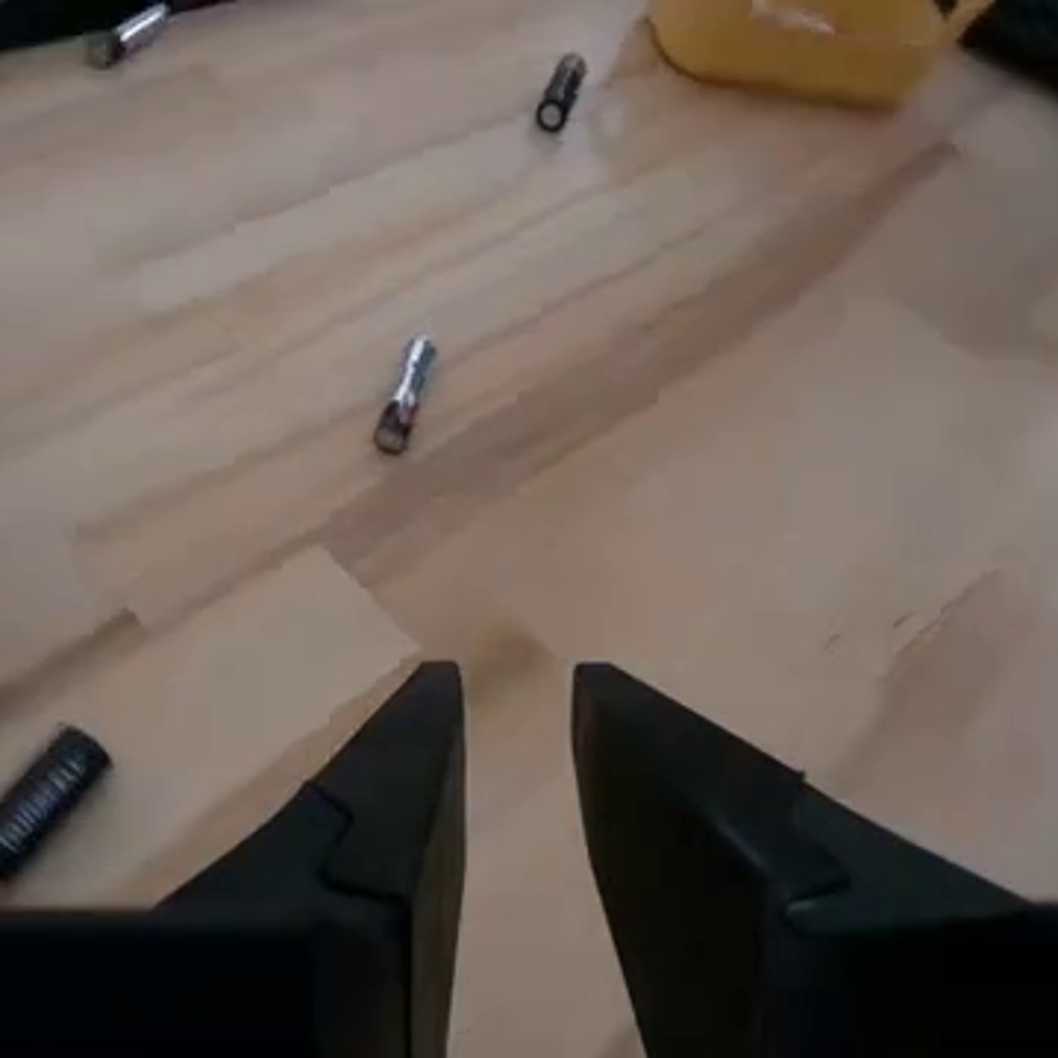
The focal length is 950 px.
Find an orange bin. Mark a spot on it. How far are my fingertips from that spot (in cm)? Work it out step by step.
Where the fingertips would meet: at (517, 703), depth ≈ 11.0 cm
Orange bin: at (839, 48), depth ≈ 44.3 cm
Forward = object depth - fingertip depth = 44.3 - 11.0 = 33.3 cm
Right of the fingertips ≈ 18.2 cm
Down from the fingertips ≈ -24.9 cm
Distance = √(forward² + right² + down²) = √(33.3² + 18.2² + (-24.9)²) = 45.4 cm
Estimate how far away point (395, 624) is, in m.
0.25
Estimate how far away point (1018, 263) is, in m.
0.42
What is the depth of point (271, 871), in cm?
6.1
